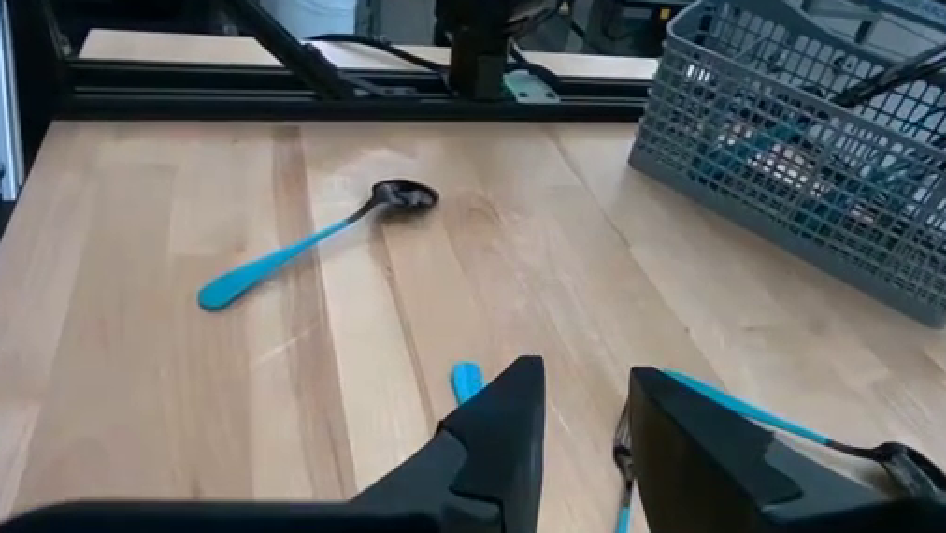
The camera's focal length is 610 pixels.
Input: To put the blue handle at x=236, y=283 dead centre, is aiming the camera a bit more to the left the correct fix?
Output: Yes
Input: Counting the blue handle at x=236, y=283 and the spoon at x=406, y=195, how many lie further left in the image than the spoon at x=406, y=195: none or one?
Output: One
